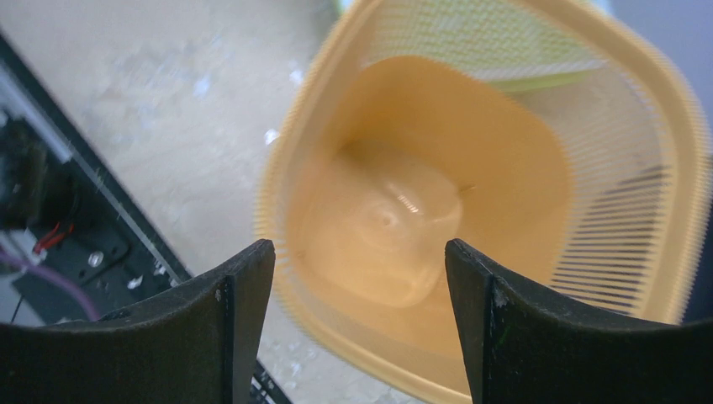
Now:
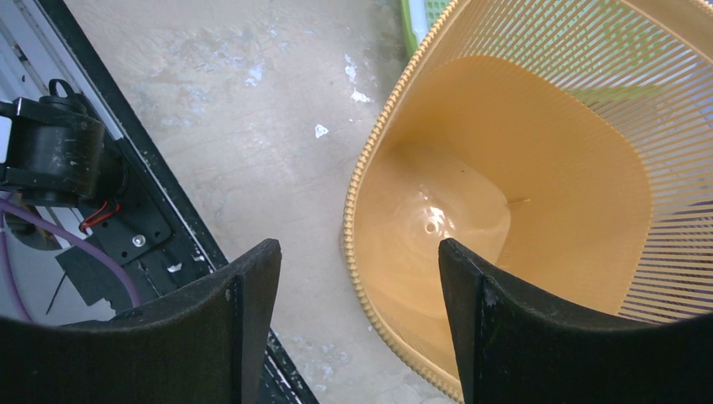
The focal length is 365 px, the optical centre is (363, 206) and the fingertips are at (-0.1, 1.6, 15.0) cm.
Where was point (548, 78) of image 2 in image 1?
[473, 71]
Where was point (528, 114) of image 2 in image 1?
[459, 107]
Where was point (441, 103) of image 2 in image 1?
[377, 102]
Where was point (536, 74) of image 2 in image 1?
[462, 68]
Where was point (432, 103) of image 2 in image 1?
[369, 101]
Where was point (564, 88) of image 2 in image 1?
[487, 82]
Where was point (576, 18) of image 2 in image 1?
[486, 14]
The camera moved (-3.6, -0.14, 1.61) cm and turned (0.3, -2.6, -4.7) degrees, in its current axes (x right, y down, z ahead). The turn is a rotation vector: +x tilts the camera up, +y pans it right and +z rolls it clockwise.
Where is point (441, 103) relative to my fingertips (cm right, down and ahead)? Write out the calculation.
Match in image 1: (377, 102)
Lens distortion: small
With the camera's turn undone = (377, 102) rotated by (-0.3, 2.6, 4.7) degrees = (402, 106)
Disparity in x = 402 - 441 = -39 px
Pixels from centre = 402 - 363 = 39 px
Depth = (focal length * move right - pixels from centre * move ahead) / disparity = (365 * (-3.6) - 39 * 1.61) / (-39) = (-1314 - 62.79) / (-39) = -1376.79 / (-39) = 35.3 cm
Right of the camera = (x - centre x) * depth / focal length = (441 - 363) * 35.3 / 365 = 7.5 cm
Down from the camera = (y - centre y) * depth / focal length = (103 - 206) * 35.3 / 365 = -10.0 cm
Offset = (right, down, depth) - fingertips = (7.5, -10.0, 35.3) - (-0.1, 1.6, 15.0) = (7.6, -11.6, 20.3) cm
Between the fingers? no
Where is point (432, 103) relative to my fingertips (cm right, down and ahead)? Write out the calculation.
Match in image 1: (369, 101)
Lens distortion: small
With the camera's turn undone = (369, 101) rotated by (-0.3, 2.6, 4.7) degrees = (394, 104)
Disparity in x = 394 - 432 = -38 px
Pixels from centre = 394 - 363 = 31 px
Depth = (focal length * move right - pixels from centre * move ahead) / disparity = (365 * (-3.6) - 31 * 1.61) / (-38) = (-1314 - 49.91) / (-38) = -1363.91 / (-38) = 35.9 cm
Right of the camera = (x - centre x) * depth / focal length = (432 - 363) * 35.9 / 365 = 6.8 cm
Down from the camera = (y - centre y) * depth / focal length = (103 - 206) * 35.9 / 365 = -10.1 cm
Offset = (right, down, depth) - fingertips = (6.8, -10.1, 35.9) - (-0.1, 1.6, 15.0) = (6.9, -11.7, 20.9) cm
Between the fingers? no
